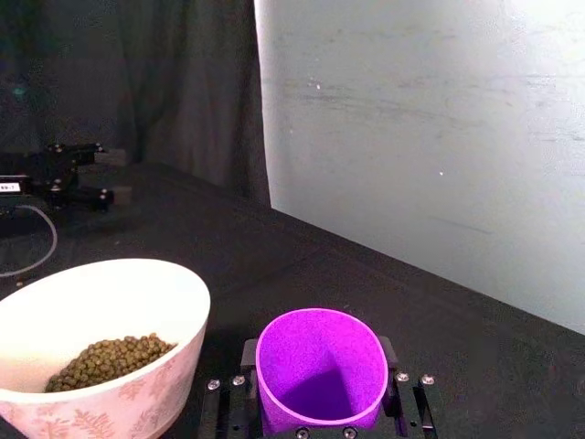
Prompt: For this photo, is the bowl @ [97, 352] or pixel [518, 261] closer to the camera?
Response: the bowl @ [97, 352]

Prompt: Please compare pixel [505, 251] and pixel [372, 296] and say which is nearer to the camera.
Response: pixel [372, 296]

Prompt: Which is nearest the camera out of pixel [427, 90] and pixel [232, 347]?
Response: pixel [232, 347]

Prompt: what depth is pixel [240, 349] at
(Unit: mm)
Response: 310 mm

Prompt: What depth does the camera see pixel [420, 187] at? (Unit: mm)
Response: 715 mm

